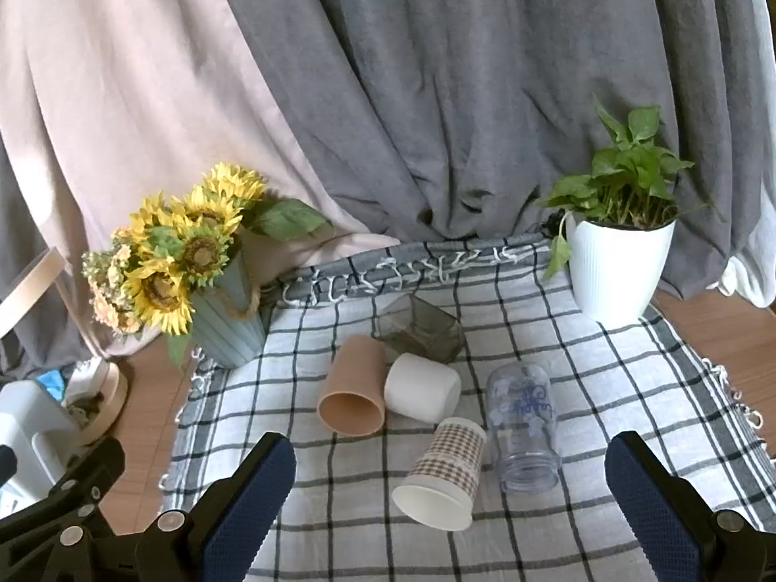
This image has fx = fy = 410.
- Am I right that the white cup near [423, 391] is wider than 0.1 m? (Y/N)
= N
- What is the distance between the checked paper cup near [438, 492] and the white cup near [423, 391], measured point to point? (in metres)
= 0.12
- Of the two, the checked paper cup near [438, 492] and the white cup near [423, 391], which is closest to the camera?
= checked paper cup
